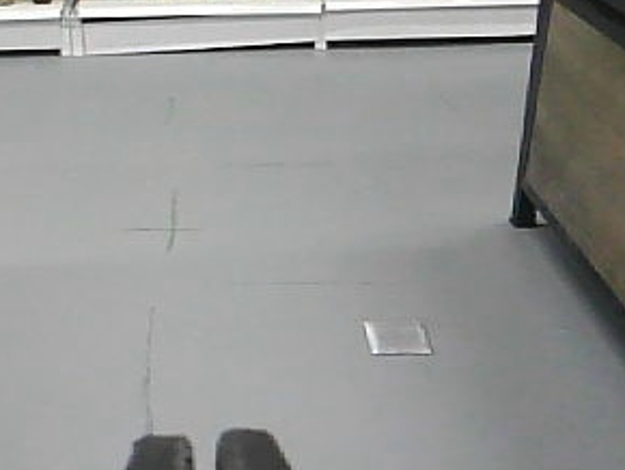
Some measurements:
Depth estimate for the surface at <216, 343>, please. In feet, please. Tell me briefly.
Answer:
It's roughly 7 ft from the lens.
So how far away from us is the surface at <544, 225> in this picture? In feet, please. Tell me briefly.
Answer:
Maybe 8 ft.
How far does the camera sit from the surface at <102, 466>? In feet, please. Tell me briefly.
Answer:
I'd say 5 ft.
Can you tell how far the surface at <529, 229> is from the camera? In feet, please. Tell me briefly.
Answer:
It's roughly 8 ft from the lens.
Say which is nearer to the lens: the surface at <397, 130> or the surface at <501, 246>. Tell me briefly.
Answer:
Pretty sure it's the surface at <501, 246>.
